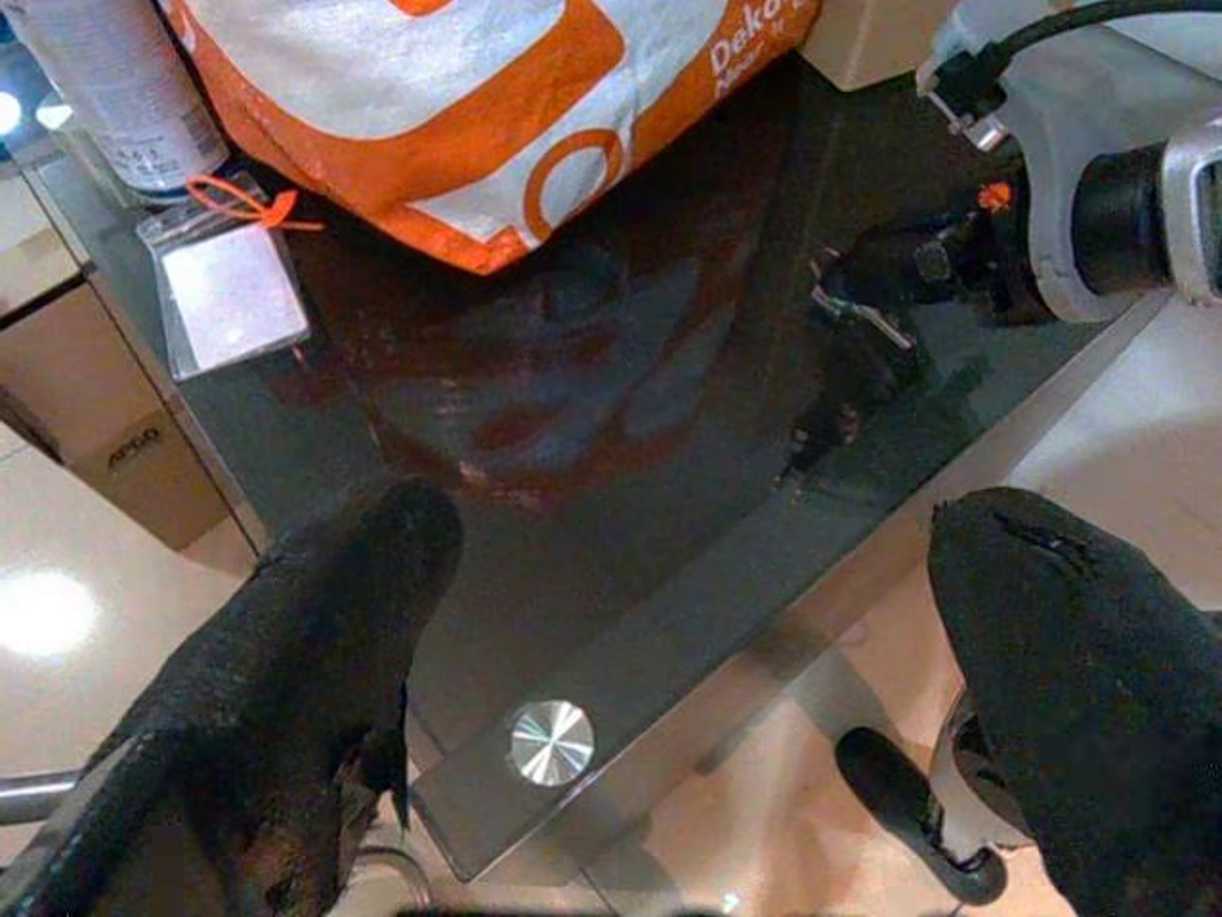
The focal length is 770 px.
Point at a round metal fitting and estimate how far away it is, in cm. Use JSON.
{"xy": [552, 744], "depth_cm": 27.0}
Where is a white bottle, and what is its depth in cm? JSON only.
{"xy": [115, 96], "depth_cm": 33.4}
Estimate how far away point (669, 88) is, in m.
0.344
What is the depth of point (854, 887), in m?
0.719
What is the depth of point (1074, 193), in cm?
24.3
